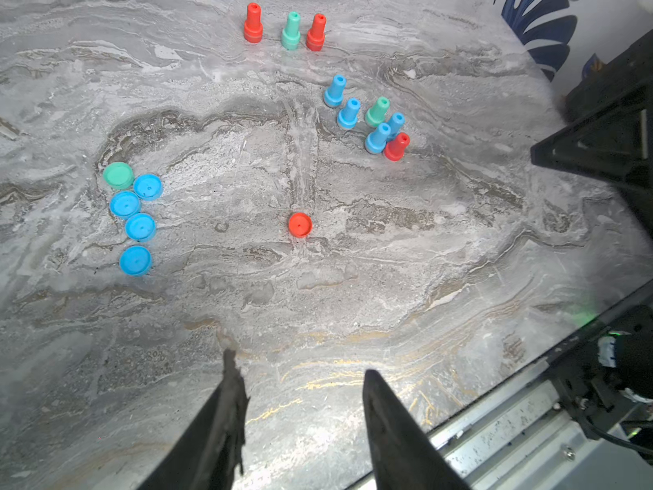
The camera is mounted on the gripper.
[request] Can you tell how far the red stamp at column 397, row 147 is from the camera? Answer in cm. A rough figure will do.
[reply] 35
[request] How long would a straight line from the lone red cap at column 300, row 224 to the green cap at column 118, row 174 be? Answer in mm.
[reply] 193
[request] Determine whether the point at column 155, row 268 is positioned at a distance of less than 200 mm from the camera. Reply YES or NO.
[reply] NO
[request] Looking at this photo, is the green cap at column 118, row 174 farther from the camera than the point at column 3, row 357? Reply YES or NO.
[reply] YES
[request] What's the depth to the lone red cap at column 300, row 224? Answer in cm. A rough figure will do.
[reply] 31
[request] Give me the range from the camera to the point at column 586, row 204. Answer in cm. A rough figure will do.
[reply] 45
